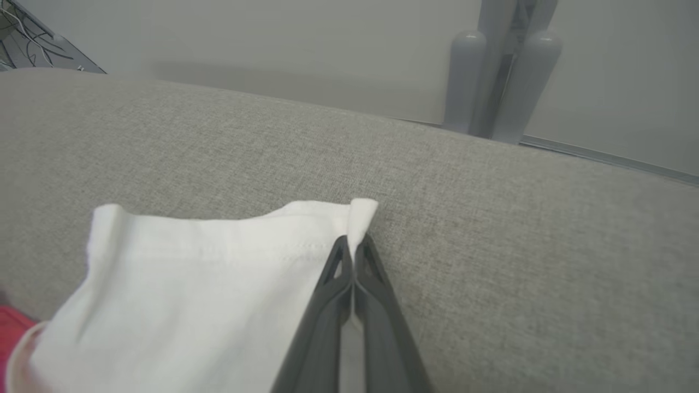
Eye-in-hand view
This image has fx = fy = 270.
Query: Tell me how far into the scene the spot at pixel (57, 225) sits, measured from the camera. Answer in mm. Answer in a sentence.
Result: From the lens, the spot at pixel (57, 225) is about 154 millimetres away.
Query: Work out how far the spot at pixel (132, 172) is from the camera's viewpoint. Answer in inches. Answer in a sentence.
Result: Measured from the camera, the spot at pixel (132, 172) is 6.3 inches away.
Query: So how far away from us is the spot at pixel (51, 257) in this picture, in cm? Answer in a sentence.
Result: Relative to the camera, the spot at pixel (51, 257) sits at a depth of 14.1 centimetres.
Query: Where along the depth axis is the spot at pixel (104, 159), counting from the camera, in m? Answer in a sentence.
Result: In camera coordinates, the spot at pixel (104, 159) has a depth of 0.173 metres.
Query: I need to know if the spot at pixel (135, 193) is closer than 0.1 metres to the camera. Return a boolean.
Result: False
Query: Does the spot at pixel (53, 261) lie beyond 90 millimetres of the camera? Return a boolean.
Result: True
